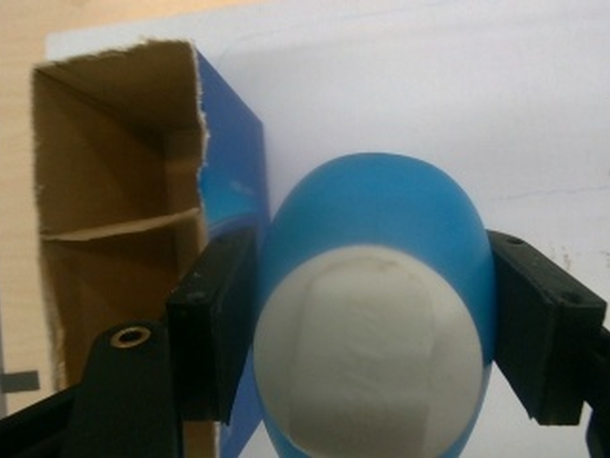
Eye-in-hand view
<question>How far away from the viewer does the blue bottle at (376, 277) sit, in cm?</question>
<answer>6.9</answer>
<question>Point (21, 353) or point (458, 247), farther from camera?</question>
<answer>point (21, 353)</answer>
<question>i need the depth for point (447, 31)
Measure in cm.</question>
<answer>37.4</answer>
<question>Check which of point (189, 378) and point (319, 163) is farther from the camera.</question>
<answer>point (319, 163)</answer>
